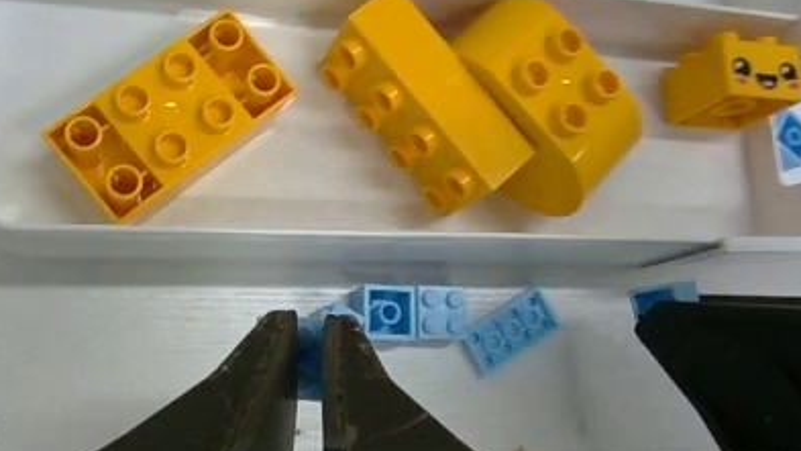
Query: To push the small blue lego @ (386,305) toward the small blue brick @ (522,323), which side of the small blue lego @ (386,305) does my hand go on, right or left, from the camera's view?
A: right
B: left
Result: B
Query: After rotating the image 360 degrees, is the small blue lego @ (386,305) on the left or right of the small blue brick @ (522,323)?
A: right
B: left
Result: B
